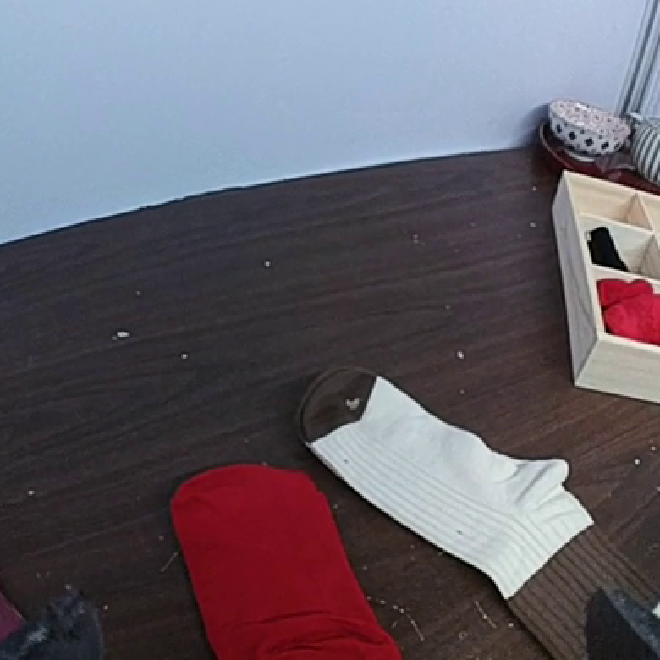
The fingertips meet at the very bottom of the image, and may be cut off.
What is the up/down distance the TCP must travel in the tool frame to align with the sock at [298, 642]?
Answer:
Should be 14.9 centimeters down.
The gripper must shift which way to line up with the sock at [298, 642], left or right?
Answer:
That's left.
how far ahead along the gripper direction is the sock at [298, 642]
Answer:
About 9.8 centimeters.
